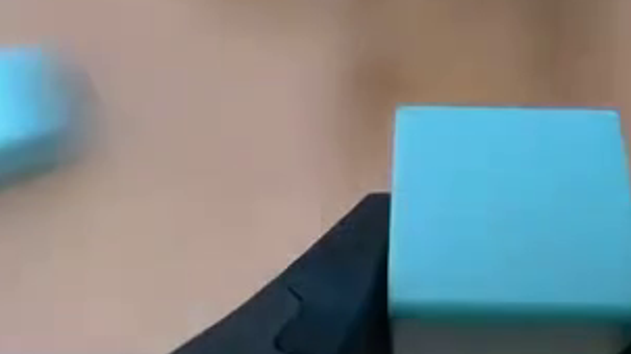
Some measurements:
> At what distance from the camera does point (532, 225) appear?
Roughly 3.1 inches from the viewpoint.
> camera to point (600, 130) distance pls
The camera is 3.4 inches from point (600, 130).
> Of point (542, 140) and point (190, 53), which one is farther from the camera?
Point (190, 53) sits farther back.
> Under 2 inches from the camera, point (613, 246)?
No.
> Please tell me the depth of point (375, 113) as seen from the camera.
I'd estimate 6.8 inches.
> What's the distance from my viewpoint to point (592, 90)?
Depth: 6.6 inches.
